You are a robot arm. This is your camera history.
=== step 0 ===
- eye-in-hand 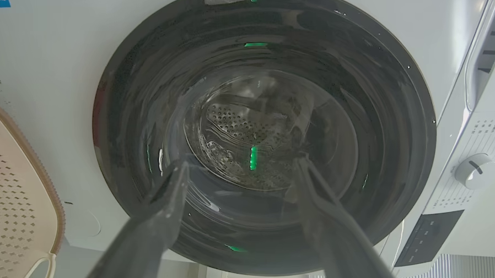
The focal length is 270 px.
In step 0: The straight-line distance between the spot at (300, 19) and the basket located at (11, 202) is 53.4 cm.
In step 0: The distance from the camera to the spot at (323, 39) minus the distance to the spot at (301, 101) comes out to -9.8 cm.
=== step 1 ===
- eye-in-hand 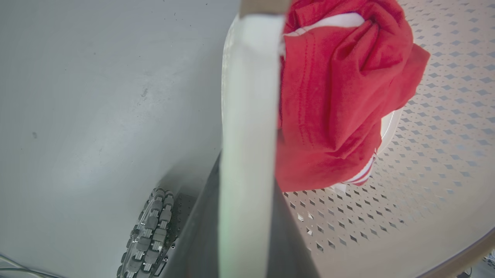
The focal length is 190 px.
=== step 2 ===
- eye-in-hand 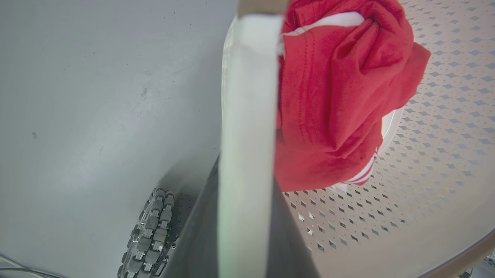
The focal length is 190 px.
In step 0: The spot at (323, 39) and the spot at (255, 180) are 29.0 cm apart.
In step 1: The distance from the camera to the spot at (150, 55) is 37.8 cm.
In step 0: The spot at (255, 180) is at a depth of 51.6 cm.
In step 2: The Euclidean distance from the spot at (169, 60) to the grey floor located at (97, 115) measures 20.0 cm.
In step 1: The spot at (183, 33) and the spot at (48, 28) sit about 25.0 cm from each other.
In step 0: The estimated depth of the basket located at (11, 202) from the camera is 43.7 cm.
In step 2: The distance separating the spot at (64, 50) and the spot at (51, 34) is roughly 3.3 cm.
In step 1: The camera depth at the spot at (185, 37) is 38.8 cm.
